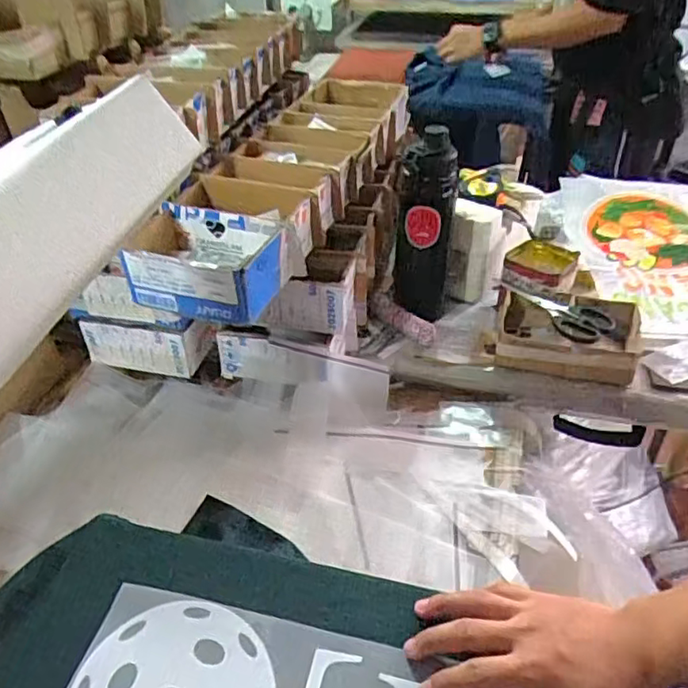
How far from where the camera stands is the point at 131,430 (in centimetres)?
79.6

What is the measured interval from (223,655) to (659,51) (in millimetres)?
1399

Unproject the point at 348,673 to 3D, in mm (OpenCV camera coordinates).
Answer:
(3, 243, 448)

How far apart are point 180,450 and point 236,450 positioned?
0.243 ft

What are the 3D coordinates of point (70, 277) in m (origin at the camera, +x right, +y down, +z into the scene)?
(-0.150, -0.037, 0.333)

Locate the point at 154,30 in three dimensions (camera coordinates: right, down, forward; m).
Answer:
(-0.310, -0.514, 0.998)

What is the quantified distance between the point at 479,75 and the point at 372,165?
27.67 inches

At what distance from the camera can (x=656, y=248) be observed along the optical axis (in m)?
1.075

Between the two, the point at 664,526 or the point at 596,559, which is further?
the point at 664,526

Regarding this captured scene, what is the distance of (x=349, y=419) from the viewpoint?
0.798 m

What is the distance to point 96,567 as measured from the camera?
1.701 ft

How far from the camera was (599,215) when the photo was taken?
3.695 feet

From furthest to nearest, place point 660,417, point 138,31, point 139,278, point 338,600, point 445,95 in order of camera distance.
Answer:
point 445,95, point 138,31, point 660,417, point 139,278, point 338,600

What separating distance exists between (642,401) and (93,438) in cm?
71.0

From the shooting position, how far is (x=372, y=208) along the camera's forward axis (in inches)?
35.11

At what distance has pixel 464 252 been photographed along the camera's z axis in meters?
0.912

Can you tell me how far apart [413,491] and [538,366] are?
24.9 cm

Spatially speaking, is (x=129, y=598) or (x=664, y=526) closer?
(x=129, y=598)

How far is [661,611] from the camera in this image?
1.329 feet

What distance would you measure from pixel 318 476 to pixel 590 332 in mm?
393

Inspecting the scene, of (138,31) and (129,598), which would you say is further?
(138,31)

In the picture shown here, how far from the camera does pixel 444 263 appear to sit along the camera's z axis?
0.934 metres

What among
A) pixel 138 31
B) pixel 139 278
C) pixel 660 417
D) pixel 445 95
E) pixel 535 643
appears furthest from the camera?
pixel 445 95
